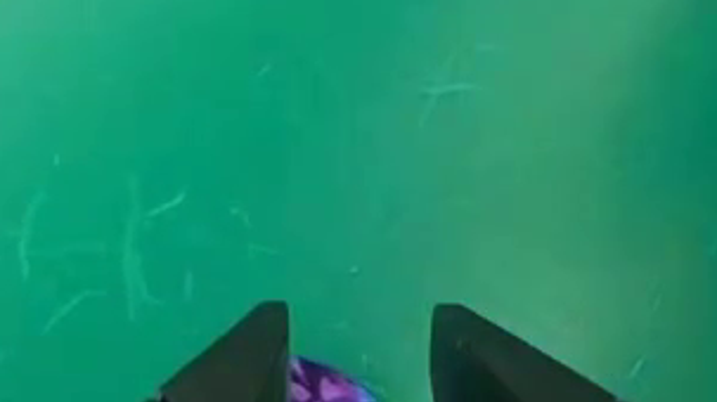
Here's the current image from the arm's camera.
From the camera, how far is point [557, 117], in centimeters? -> approximately 34.0 centimeters
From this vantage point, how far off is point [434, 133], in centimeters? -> approximately 33.4 centimeters
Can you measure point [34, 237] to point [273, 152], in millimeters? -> approximately 106 millimeters
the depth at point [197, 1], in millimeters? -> approximately 345 millimeters
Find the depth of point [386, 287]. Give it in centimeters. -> approximately 31.2 centimeters
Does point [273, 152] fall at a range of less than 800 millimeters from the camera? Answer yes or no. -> yes
